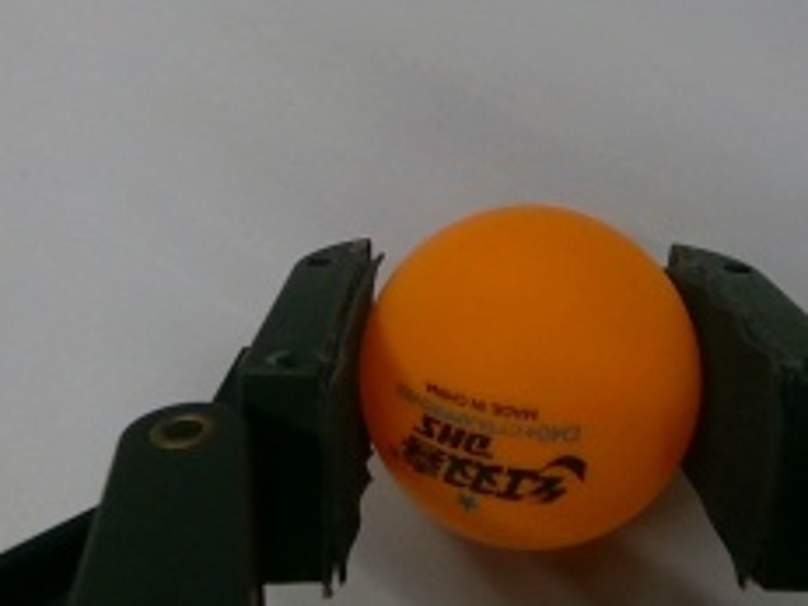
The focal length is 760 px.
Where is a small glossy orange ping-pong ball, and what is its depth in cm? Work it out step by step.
Location: (529, 369)
Opposite edges: (531, 208), (531, 548)
Span in pixels = 548 - 208 = 340 px
Physical span ≈ 3.1 cm
Depth = focal length * physical span / span in pixels = 760 * 3.1 / 340 = 6.9 cm
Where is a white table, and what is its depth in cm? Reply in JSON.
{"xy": [50, 89], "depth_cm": 15.0}
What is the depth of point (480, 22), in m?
0.150
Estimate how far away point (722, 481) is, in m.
0.074
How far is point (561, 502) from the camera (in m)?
0.066
